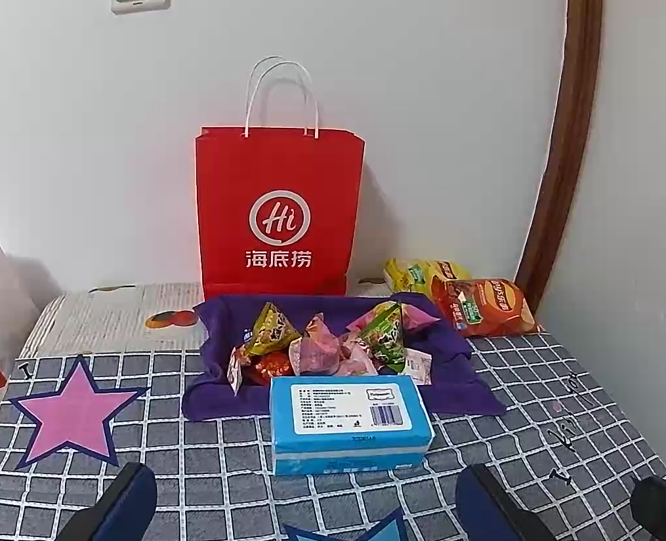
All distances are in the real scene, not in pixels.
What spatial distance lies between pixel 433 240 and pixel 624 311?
410mm

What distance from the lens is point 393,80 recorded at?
62.5cm

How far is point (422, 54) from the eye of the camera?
612 mm

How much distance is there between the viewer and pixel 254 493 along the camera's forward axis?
328 millimetres

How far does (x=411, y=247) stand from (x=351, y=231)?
0.224 metres

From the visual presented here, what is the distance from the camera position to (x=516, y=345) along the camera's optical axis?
616 mm

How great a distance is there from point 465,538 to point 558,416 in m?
0.256

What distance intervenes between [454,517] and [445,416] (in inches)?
5.71

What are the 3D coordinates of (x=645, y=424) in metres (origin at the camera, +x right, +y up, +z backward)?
(0.592, -0.242, -0.543)

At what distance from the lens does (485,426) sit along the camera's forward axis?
444mm

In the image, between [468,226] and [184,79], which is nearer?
[184,79]

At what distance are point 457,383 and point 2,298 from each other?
0.696m

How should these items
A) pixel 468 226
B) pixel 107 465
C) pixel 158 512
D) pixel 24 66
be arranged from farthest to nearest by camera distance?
pixel 468 226 → pixel 24 66 → pixel 107 465 → pixel 158 512

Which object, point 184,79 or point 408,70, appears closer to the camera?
point 184,79

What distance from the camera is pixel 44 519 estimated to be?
247 mm

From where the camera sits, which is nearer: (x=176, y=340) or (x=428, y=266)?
(x=176, y=340)

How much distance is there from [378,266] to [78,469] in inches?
24.29

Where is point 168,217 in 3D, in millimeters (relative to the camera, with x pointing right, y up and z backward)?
(-269, 97, -629)

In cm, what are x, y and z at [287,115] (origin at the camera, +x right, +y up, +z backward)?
(-6.8, 25.1, -61.1)

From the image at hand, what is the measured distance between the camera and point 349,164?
0.548m

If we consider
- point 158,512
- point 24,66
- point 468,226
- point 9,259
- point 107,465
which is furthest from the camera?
point 468,226

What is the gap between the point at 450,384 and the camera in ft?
1.487

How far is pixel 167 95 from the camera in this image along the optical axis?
54.3cm
